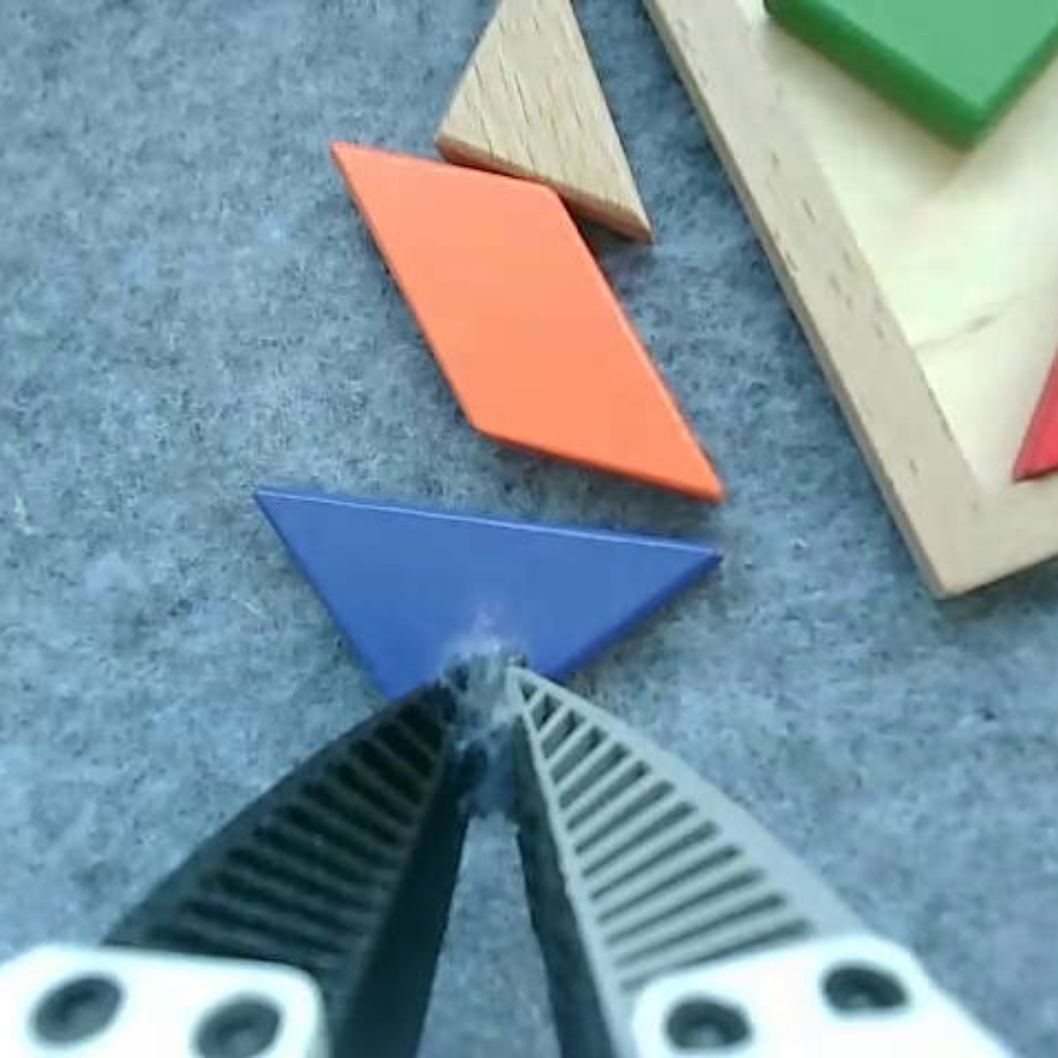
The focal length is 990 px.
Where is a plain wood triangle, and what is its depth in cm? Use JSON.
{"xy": [527, 115], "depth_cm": 13.8}
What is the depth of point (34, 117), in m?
0.165
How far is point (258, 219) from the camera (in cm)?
15.5
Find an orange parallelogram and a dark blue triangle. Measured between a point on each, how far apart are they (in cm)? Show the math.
Orange parallelogram: at (543, 358), depth ≈ 13.5 cm
Dark blue triangle: at (430, 589), depth ≈ 13.4 cm
Difference in the image plane ≈ 3.5 cm
Depth difference = 13.5 - 13.4 = 0.1 cm
Distance = √(difference in the image plane² + depth difference²) = √(3.5² + 0.1²) = 3.5 cm
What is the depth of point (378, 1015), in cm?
8.4
